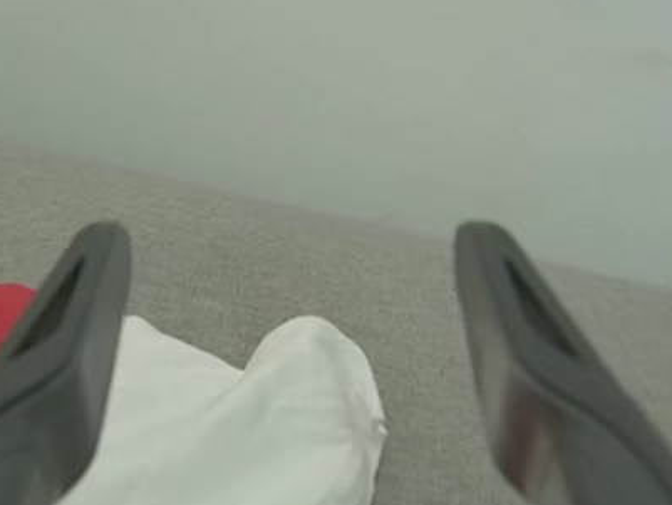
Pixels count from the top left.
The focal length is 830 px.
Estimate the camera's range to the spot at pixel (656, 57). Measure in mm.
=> 527
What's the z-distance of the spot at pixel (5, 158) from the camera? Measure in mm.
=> 404
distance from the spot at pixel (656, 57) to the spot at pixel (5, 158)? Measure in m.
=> 0.401
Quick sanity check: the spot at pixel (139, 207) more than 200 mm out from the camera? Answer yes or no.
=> Yes
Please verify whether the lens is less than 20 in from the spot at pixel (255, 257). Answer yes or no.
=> Yes
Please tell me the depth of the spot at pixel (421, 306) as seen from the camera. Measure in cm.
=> 35.6
